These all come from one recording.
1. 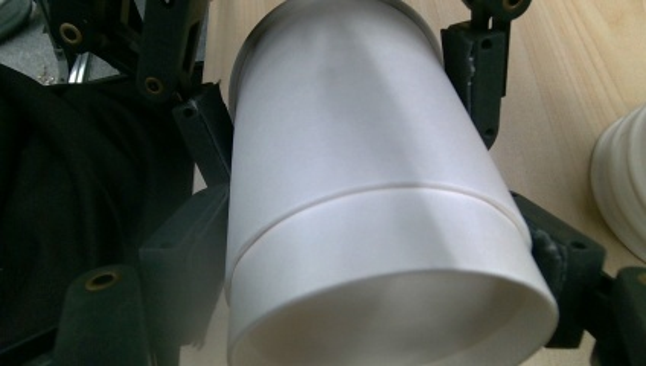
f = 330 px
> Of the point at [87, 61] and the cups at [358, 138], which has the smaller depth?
the cups at [358, 138]
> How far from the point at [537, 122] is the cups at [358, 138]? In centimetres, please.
15.5 cm
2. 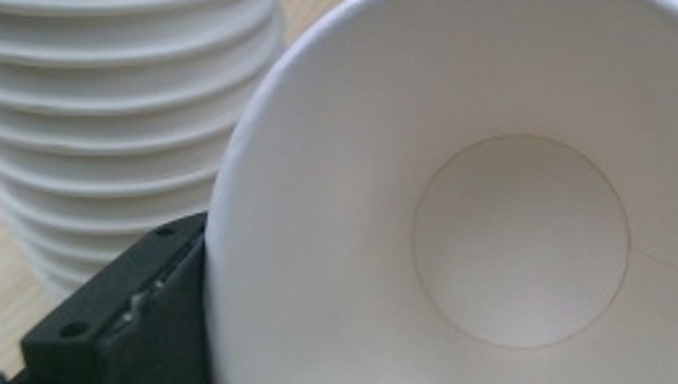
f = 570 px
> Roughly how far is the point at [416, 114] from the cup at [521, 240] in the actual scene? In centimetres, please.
3.4 cm
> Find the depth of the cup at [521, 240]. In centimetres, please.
10.7 cm
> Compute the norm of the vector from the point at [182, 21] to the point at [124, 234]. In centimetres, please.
6.3 cm
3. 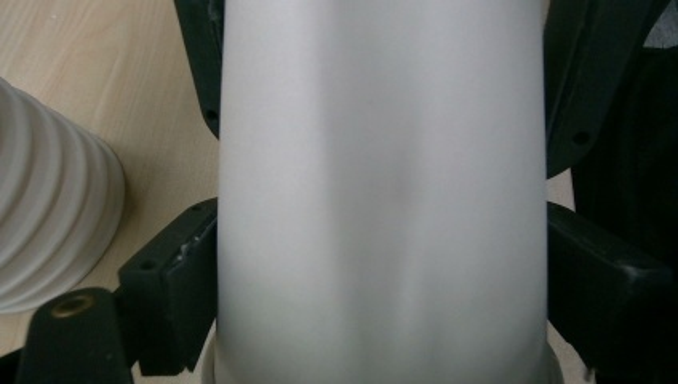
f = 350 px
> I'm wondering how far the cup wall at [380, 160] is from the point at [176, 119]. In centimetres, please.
15.5 cm
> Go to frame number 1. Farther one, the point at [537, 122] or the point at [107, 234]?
the point at [107, 234]
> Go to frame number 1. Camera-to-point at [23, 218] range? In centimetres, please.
19.2 cm
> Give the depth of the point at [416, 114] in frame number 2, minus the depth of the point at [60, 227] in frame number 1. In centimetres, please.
-9.7 cm
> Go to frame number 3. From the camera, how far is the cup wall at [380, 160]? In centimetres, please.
5.2 cm
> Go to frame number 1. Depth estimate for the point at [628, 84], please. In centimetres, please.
17.3 cm
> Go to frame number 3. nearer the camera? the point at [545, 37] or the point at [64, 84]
the point at [545, 37]
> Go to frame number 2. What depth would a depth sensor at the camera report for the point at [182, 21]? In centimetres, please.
13.3 cm
